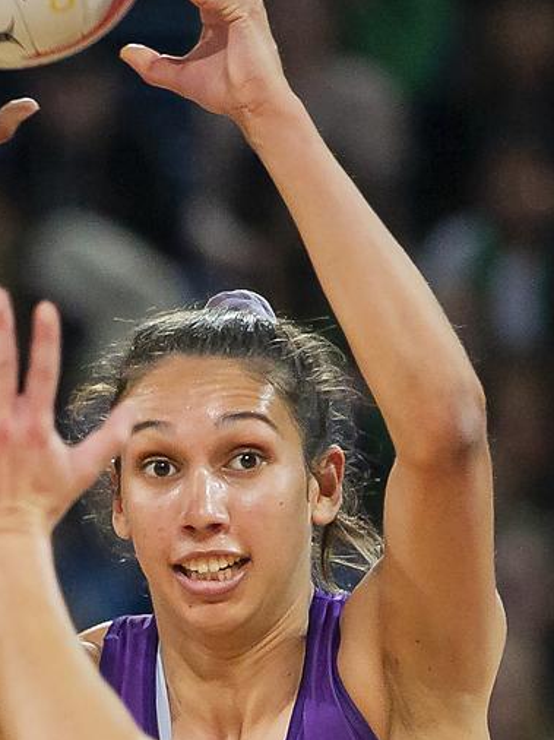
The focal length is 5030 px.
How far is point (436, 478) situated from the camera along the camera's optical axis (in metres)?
5.97

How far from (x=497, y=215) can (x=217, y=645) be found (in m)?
8.71

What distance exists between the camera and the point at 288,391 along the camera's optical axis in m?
6.76

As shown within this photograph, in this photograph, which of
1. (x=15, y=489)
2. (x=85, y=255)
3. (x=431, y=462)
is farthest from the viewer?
(x=85, y=255)

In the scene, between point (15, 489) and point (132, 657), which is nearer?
point (15, 489)

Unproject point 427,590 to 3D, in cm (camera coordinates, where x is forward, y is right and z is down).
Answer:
(612, 18, 27)

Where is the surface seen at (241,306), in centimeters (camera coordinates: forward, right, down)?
(700, -5, -9)

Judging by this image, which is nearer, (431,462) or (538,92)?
(431,462)

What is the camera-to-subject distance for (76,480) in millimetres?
4833

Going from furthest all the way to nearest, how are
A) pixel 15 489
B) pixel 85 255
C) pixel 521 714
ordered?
1. pixel 85 255
2. pixel 521 714
3. pixel 15 489

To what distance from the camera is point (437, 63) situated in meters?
17.3

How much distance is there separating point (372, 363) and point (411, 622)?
0.44 metres

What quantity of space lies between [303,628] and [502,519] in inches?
283

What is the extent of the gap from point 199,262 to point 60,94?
0.75 m

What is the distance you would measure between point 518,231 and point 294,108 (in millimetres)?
8844

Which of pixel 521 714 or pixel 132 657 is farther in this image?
pixel 521 714

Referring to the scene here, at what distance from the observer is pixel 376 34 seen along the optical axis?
17.3 metres

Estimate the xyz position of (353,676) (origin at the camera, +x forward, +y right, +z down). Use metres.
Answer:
(6.47, 0.10, 0.39)

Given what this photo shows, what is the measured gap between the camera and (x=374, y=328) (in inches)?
232

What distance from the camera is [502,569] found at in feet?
44.3

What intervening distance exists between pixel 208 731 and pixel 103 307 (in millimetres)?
9131

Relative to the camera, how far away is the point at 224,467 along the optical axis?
6499 millimetres

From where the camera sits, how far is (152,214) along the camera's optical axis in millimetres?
16512
